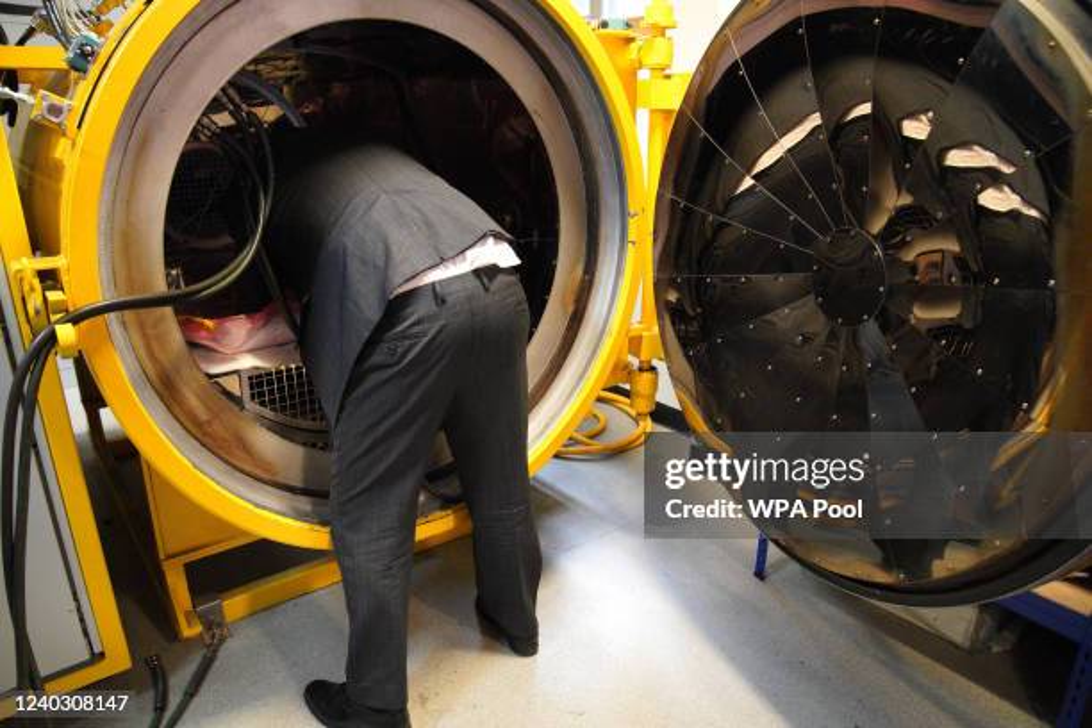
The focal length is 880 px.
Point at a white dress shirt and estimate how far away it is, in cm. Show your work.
Location: (466, 263)
Endpoints: (391, 295), (511, 247)
Size in the image = sqrt((511 - 391)^2 + (295 - 247)^2) = 129 px
Physical size ≈ 29.5 cm
Distance = focal length * physical size / size in the image = 880 * 29.5 / 129 = 201.2 cm
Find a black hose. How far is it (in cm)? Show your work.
Location: (20, 539)
Endpoints: (24, 689), (38, 361)
Size in the image = sqrt((38 - 24)^2 + (689 - 361)^2) = 328 px
Physical size ≈ 70.3 cm
Distance = focal length * physical size / size in the image = 880 * 70.3 / 328 = 188.6 cm
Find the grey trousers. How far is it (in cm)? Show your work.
Location: (391, 461)
Endpoints: (391, 707), (466, 275)
Size in the image = sqrt((466 - 391)^2 + (707 - 275)^2) = 438 px
Physical size ≈ 101.6 cm
Distance = focal length * physical size / size in the image = 880 * 101.6 / 438 = 204.1 cm
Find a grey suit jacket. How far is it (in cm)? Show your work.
Location: (359, 241)
Endpoints: (323, 409), (391, 148)
Size in the image = sqrt((391 - 323)^2 + (409 - 148)^2) = 270 px
Physical size ≈ 61.3 cm
Distance = focal length * physical size / size in the image = 880 * 61.3 / 270 = 199.8 cm
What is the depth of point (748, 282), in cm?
211.8
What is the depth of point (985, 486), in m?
1.66
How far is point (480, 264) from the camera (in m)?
1.99
